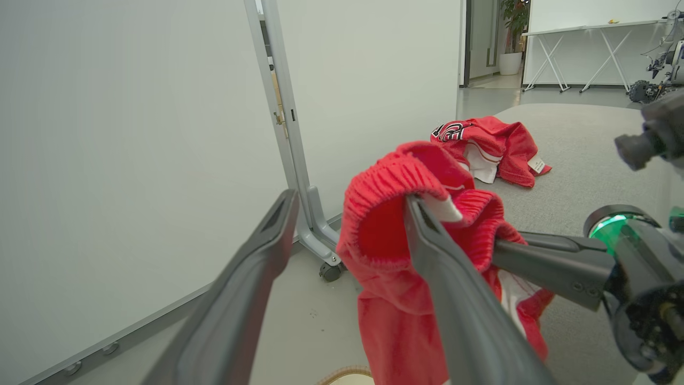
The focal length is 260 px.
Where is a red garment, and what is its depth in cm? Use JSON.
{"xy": [488, 143], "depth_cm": 46.0}
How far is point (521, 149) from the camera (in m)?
0.461
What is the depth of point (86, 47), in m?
0.468
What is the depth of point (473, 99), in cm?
321.9
